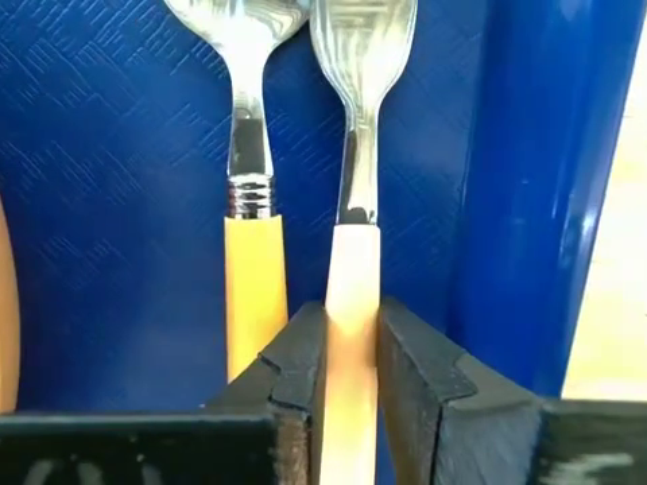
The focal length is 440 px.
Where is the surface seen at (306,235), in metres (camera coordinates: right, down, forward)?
(-0.004, -0.002, 0.112)

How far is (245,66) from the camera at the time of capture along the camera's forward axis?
0.098 meters

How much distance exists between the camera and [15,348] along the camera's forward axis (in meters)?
0.089

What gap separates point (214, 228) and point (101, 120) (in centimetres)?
3.9

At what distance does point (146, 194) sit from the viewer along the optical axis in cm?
11.2

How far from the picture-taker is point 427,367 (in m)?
0.071

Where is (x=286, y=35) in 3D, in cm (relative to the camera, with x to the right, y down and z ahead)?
(-0.8, -4.7, 9.8)

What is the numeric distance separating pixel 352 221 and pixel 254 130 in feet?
0.101

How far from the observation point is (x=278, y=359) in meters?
0.072

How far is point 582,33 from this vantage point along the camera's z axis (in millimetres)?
86

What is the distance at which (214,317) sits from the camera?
0.120 meters

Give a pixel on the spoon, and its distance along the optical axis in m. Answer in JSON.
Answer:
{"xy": [248, 162], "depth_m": 0.100}

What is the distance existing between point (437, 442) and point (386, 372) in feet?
0.077

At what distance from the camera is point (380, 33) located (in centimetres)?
9.4

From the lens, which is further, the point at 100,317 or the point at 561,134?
the point at 100,317

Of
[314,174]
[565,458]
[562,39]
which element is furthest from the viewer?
[314,174]

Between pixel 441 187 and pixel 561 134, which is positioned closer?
pixel 561 134

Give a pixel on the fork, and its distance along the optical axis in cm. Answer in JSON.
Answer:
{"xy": [360, 81], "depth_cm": 9.6}

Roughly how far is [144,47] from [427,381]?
9.8 centimetres
